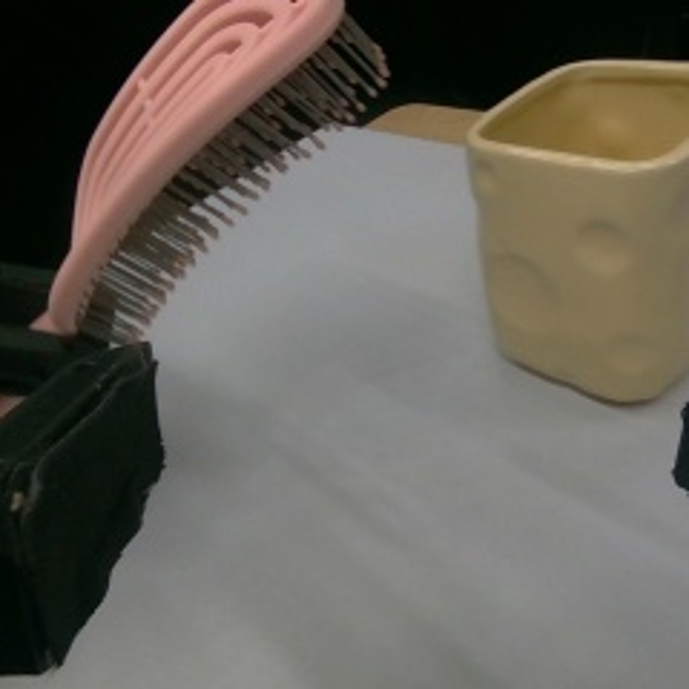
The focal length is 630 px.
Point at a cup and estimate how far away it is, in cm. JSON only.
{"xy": [661, 127], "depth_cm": 25.0}
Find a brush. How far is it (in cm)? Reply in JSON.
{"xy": [259, 73], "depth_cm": 12.9}
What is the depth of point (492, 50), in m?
1.522
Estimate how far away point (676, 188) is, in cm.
18.9
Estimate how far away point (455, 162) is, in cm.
46.6
